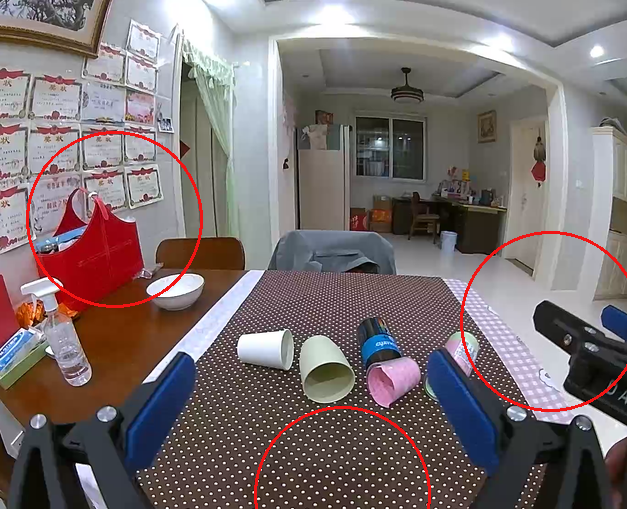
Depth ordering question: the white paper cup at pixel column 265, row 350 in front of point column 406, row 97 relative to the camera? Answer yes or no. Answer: yes
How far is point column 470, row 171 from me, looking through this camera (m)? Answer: 4.54 metres
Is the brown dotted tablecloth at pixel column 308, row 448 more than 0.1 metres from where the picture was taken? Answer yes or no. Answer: yes
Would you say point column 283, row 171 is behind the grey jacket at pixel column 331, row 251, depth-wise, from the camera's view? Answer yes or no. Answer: yes
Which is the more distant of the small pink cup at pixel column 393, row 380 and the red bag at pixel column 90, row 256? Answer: the red bag
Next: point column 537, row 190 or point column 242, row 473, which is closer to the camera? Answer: point column 242, row 473
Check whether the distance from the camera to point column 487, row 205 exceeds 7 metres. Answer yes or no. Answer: no
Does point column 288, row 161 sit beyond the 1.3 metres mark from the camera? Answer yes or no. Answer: yes
